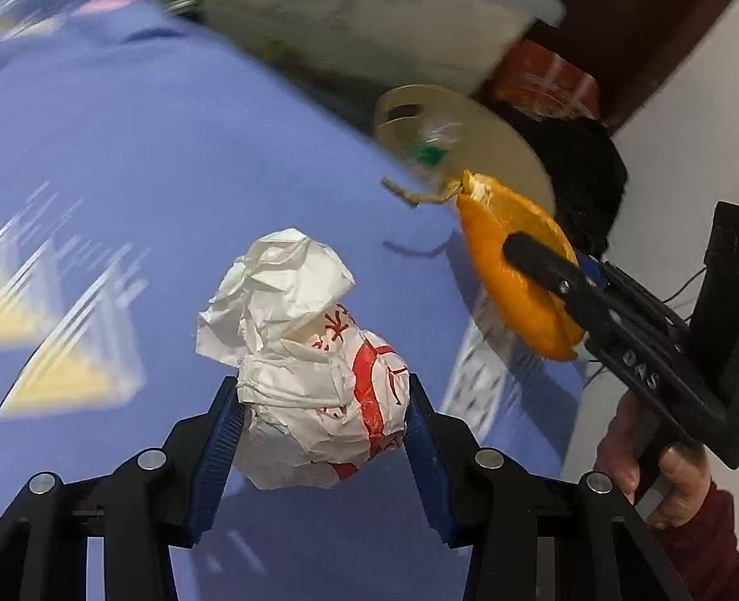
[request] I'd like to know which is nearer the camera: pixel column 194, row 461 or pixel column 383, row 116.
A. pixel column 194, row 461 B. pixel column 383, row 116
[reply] A
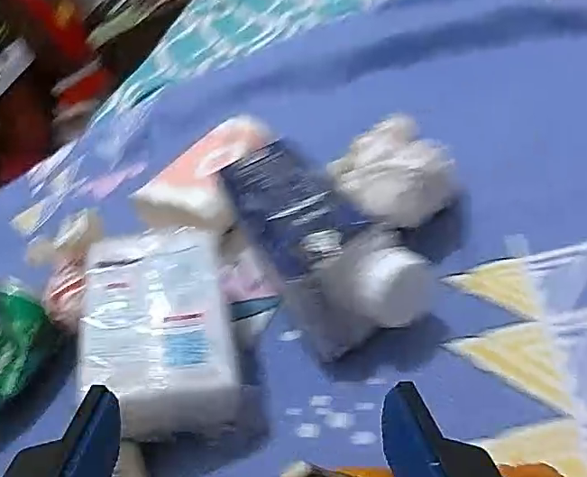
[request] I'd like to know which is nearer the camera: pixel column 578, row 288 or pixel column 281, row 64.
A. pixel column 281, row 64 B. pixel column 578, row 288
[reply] B
